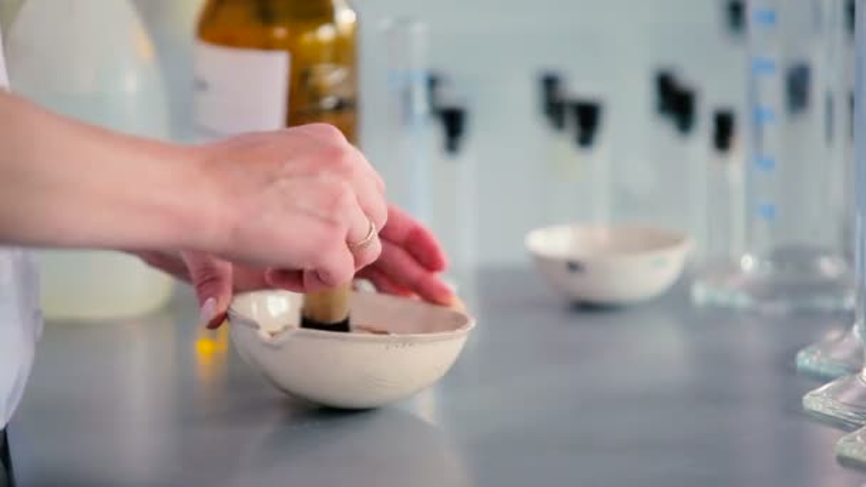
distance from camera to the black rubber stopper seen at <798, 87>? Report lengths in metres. In this image, the depth of the black rubber stopper seen at <798, 87> is roughly 1.780m.
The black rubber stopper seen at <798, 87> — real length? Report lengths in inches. Measured along its longest side, the black rubber stopper seen at <798, 87> is about 1.6in.
